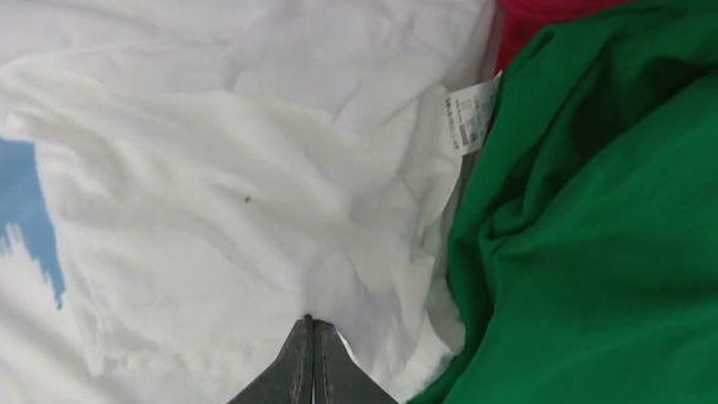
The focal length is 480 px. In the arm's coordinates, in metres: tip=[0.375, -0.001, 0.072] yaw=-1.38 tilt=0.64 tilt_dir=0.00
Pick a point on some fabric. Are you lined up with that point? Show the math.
Fabric: at (585, 251)
Where the gripper would land if lowered straight down: (297, 284)
Offset right in the image ≈ 0.100 m
Offset up in the image ≈ 0.019 m
Image right, in the arm's axes = (cos(yaw), sin(yaw)) = (cos(-1.38), sin(-1.38)) = (0.190, -0.982)
Image up, in the arm's axes = (-sin(yaw), cos(yaw)) = (0.982, 0.190)
Move = offset right * image right + offset up * image up = 0.100 * (0.190, -0.982) + 0.019 * (0.982, 0.190) = (0.038, -0.095) m
Target = tip + move = (0.375, -0.001) + (0.038, -0.095) = (0.413, -0.096) m
Distance to move = sqrt(0.038^2 + (-0.095)^2) = 0.102 m
Lined up (within 0.02 m)? 0.102 >= 0.02, so no
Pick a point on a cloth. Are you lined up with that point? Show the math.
Cloth: at (318, 41)
Where the gripper would land if lowered straight down: (297, 284)
Offset right in the image ≈ 0.008 m
Offset up in the image ≈ 0.092 m
Image right, in the arm's axes = (cos(yaw), sin(yaw)) = (cos(-1.38), sin(-1.38)) = (0.190, -0.982)
Image up, in the arm's axes = (-sin(yaw), cos(yaw)) = (0.982, 0.190)
Move = offset right * image right + offset up * image up = 0.008 * (0.190, -0.982) + 0.092 * (0.982, 0.190) = (0.092, 0.010) m
Target = tip + move = (0.375, -0.001) + (0.092, 0.010) = (0.467, 0.009) m
Distance to move = sqrt(0.092^2 + 0.010^2) = 0.093 m
Lined up (within 0.02 m)? 0.093 >= 0.02, so no
